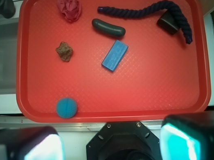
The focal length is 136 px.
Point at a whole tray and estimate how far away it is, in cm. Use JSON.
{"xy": [201, 68], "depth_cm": 28.7}
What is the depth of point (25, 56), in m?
0.283
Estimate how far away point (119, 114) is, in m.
0.274
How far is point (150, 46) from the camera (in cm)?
29.6
